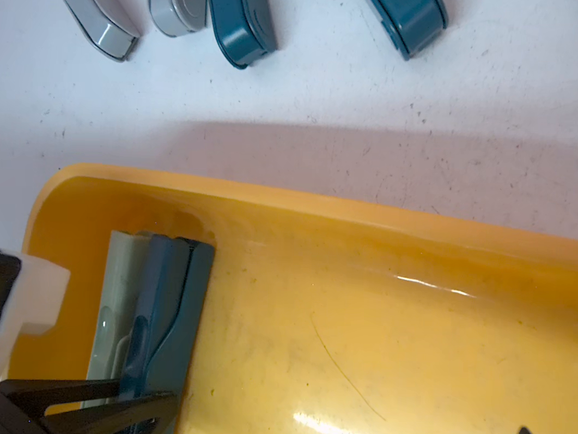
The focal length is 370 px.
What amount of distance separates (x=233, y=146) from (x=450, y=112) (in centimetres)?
14.8

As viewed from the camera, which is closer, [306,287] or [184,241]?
[306,287]

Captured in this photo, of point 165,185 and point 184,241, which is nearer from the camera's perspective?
point 165,185

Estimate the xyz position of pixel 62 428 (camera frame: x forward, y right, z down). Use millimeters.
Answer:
(196, -111, 100)

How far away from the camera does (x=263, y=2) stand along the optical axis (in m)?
0.26

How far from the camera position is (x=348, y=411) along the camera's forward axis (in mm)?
201

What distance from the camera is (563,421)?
5.63 inches

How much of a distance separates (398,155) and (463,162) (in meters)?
0.04

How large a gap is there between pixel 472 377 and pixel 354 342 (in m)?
0.07

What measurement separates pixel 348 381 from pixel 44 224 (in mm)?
212

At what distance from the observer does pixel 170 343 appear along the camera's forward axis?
0.834 ft

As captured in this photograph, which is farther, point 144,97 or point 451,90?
point 144,97

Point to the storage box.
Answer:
(406, 220)

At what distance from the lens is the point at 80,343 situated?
286 millimetres

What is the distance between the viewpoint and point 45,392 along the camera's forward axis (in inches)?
8.72

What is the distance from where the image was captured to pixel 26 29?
0.44 m

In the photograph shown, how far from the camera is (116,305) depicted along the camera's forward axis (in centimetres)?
26.4

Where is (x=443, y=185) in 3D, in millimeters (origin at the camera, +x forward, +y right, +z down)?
(191, 85, -16)
